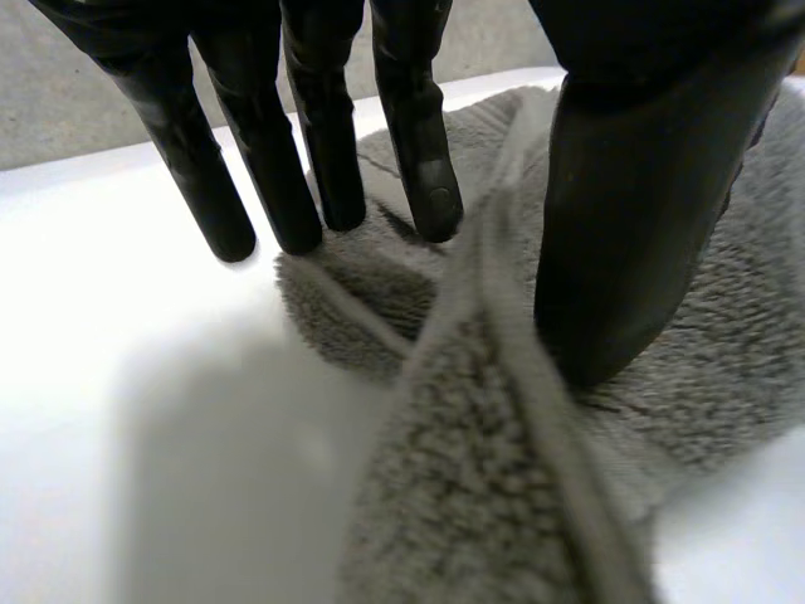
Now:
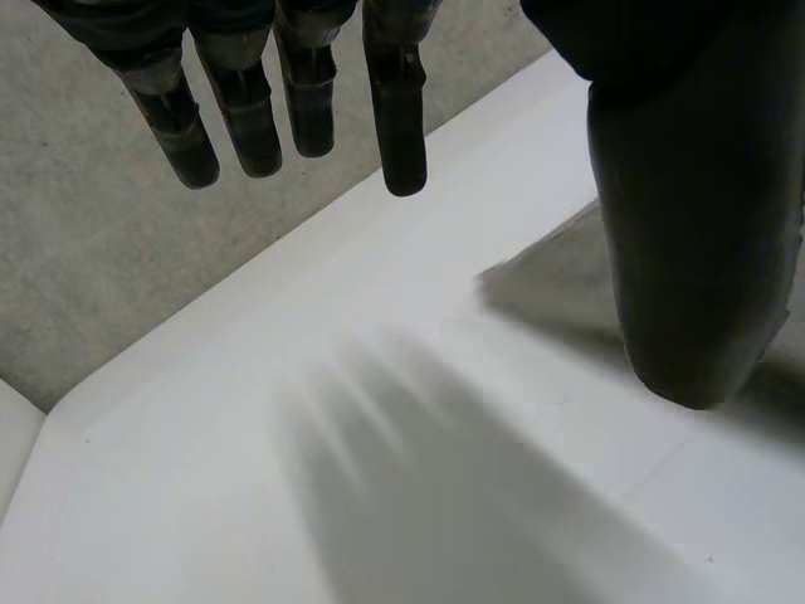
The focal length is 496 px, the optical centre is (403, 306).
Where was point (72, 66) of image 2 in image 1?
out of view
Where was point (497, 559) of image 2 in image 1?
out of view
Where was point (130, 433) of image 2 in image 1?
out of view
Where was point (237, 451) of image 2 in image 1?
out of view
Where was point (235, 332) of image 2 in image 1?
out of view
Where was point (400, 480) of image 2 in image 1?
out of view
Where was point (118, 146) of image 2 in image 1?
out of view
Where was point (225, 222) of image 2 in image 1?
out of view
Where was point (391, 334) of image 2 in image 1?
out of view
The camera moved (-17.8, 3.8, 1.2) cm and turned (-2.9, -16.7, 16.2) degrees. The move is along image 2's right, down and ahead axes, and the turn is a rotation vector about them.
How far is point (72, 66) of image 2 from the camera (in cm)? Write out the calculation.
Match in image 1: out of view, so can't triangulate
Depth by eye ≈ 49.2 cm
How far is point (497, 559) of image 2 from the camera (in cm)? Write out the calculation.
Match in image 1: out of view, so can't triangulate
Depth by eye ≈ 19.5 cm
